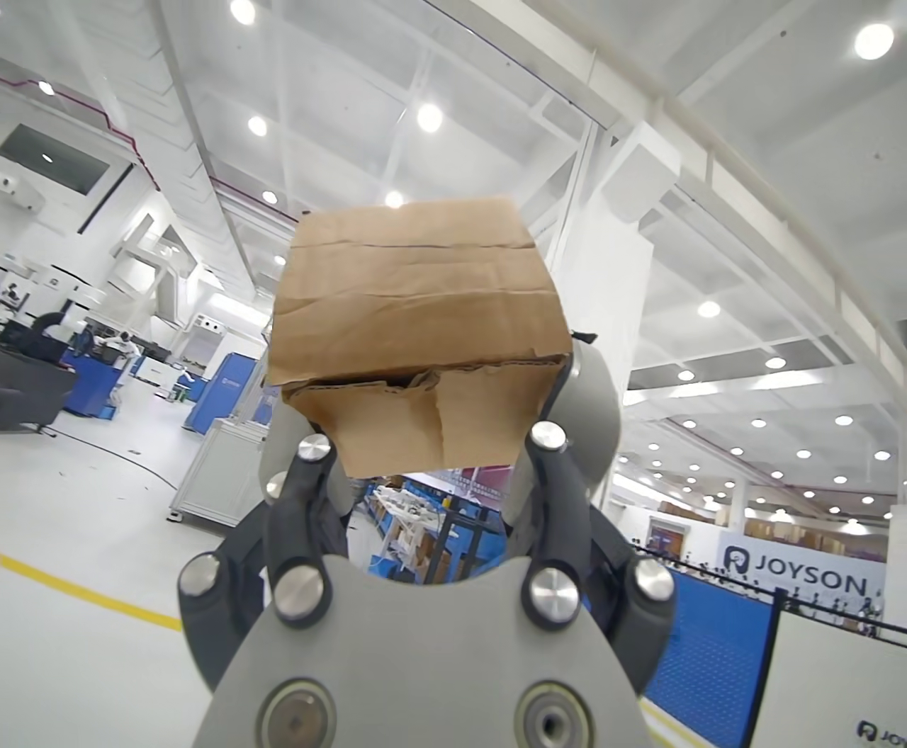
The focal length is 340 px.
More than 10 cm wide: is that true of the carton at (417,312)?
No

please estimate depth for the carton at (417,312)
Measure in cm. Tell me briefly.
It's 9.8 cm away.

